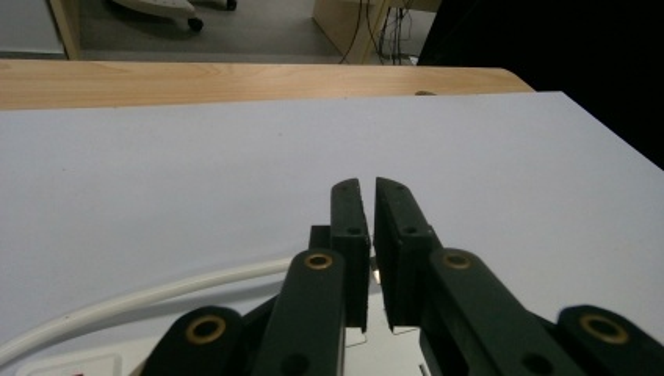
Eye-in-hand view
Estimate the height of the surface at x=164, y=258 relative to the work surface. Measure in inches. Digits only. 0.0
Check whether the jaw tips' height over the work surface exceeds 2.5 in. Yes.
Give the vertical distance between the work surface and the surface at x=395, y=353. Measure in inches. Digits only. 1.0
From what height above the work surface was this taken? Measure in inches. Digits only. 7.3
